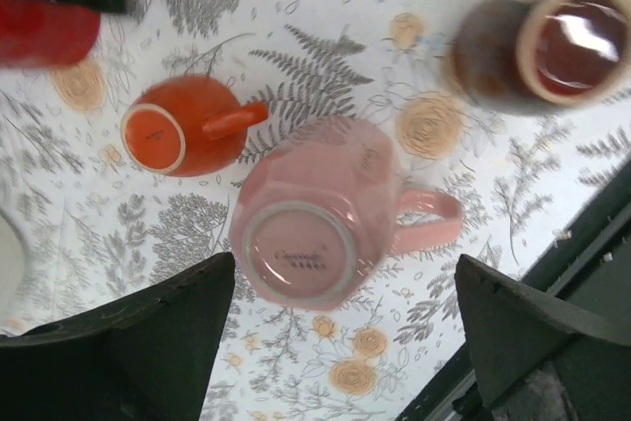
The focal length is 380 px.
With the pale pink mug @ 316,231 and the small brown mug @ 543,56 compared, the object at the greater distance from the fingertips is the small brown mug.
Relative to the orange mug @ 187,122, the small brown mug @ 543,56 in camera depth is closer.
If the robot picked up the orange mug @ 187,122, it would carry it to the small brown mug @ 543,56 by moving it to the right in the frame.
In image terms, the vertical direction the pale pink mug @ 316,231 must move to reach the orange mug @ 187,122 is up.
